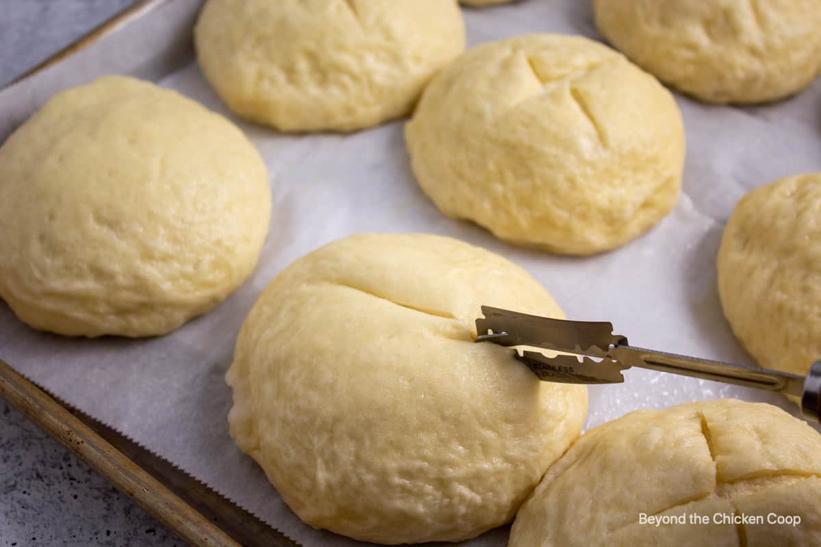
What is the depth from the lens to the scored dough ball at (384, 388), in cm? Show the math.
Edges: (230, 388), (586, 388)
Actual size parallel to the image plane ≈ 9.7 cm
Size in pixels = 586 − 230 = 356 px
Focal length ≈ 1360 px
Depth = focal length × actual size / size in pixels = 1360 × 9.7 / 356 = 37.1 cm
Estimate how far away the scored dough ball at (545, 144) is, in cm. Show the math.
Edges: (405, 144), (686, 144)
Actual size parallel to the image plane ≈ 9.0 cm
Size in pixels = 686 − 405 = 281 px
Depth = focal length × actual size / size in pixels = 1360 × 9.0 / 281 = 43.6 cm
